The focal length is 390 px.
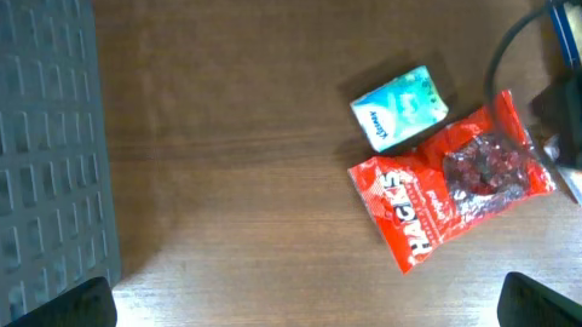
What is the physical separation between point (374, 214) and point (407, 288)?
0.306ft

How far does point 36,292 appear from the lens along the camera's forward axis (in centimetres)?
27.2

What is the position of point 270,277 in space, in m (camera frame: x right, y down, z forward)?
(-0.021, 0.119, 0.412)

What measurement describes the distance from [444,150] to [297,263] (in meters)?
0.185

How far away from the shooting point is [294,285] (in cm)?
41.1

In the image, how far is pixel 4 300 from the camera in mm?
242

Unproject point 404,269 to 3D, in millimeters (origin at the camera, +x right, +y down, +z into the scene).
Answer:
(108, 100, 367)

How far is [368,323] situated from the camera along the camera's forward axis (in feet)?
1.341

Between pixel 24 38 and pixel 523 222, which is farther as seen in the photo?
pixel 523 222

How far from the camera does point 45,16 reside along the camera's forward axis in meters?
0.301

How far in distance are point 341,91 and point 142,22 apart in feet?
0.682

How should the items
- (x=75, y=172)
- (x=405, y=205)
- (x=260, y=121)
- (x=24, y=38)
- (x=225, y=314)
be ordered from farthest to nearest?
(x=225, y=314) → (x=260, y=121) → (x=405, y=205) → (x=75, y=172) → (x=24, y=38)

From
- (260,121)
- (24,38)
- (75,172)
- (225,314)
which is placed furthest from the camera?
(225,314)

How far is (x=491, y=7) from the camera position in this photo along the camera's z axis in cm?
35.9

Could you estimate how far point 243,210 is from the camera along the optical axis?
405 millimetres

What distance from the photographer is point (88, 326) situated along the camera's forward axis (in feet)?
0.286

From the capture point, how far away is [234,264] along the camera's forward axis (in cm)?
41.3

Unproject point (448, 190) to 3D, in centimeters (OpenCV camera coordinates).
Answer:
(14.6, 2.5, 35.8)

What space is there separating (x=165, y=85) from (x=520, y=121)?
0.352 m

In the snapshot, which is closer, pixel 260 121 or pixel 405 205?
pixel 405 205

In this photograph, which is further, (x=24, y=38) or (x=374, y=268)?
(x=374, y=268)

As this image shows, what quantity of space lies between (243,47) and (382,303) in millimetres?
295
